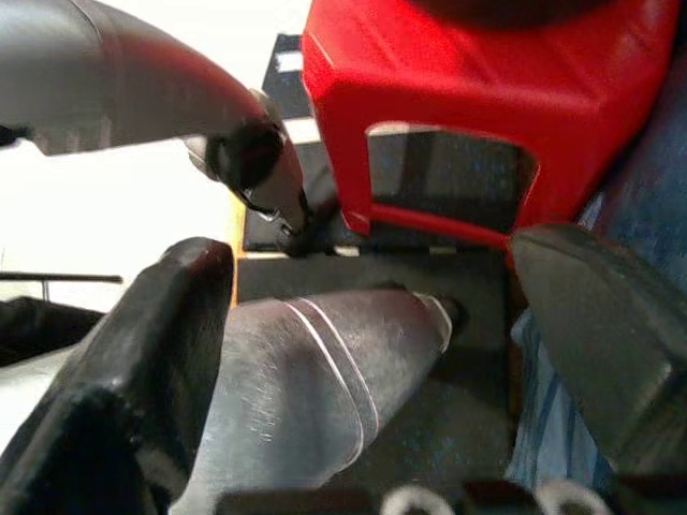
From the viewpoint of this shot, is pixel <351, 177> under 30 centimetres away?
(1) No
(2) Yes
(1)
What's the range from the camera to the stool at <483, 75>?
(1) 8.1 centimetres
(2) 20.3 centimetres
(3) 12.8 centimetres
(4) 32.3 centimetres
(4)
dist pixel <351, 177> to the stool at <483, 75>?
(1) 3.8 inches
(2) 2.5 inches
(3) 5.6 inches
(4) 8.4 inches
(4)
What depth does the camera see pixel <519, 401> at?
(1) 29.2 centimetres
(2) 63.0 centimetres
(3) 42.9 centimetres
(2)
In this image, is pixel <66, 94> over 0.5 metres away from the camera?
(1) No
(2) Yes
(1)
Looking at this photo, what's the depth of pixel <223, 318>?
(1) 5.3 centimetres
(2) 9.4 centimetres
(2)
